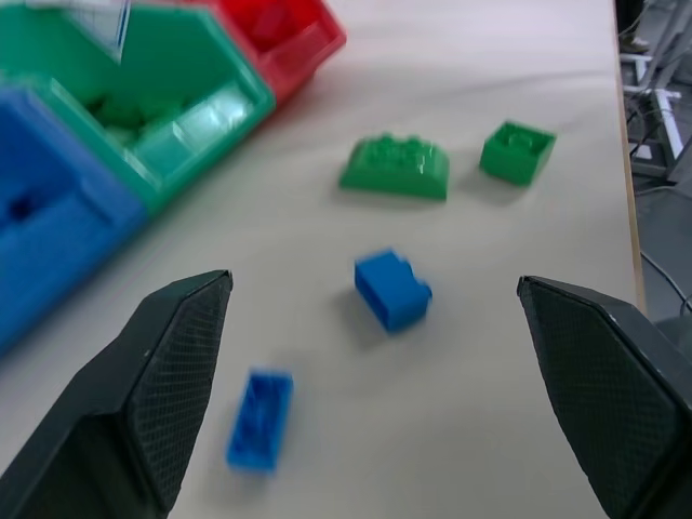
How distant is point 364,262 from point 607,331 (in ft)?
0.421

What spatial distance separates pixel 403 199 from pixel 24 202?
7.66 inches

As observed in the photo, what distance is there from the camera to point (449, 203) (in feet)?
0.783

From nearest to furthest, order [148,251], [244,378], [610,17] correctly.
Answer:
[244,378], [148,251], [610,17]

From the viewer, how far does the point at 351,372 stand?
167 mm

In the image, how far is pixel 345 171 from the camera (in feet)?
0.826

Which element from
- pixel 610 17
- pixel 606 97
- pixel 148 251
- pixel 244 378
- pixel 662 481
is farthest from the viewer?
pixel 610 17

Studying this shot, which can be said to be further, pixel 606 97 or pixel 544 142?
pixel 606 97

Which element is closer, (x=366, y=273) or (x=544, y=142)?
(x=366, y=273)

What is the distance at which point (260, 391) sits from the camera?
0.508 ft

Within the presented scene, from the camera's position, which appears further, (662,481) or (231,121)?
(231,121)

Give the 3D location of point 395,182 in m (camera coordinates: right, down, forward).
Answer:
(0.028, -0.045, 0.245)

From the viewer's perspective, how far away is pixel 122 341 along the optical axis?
6.7cm

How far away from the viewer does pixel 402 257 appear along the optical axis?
8.29 inches

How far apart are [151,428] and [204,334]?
25 mm

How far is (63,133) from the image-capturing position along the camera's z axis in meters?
0.188

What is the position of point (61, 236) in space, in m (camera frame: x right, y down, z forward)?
(-0.120, -0.010, 0.178)

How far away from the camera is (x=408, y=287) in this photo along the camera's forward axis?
0.182 metres

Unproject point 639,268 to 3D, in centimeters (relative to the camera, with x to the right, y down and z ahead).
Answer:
(13.7, 0.4, 19.6)

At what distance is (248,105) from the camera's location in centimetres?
27.0

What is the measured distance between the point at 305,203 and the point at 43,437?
7.90 inches

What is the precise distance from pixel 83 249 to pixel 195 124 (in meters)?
0.096

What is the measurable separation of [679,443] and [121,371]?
78 millimetres
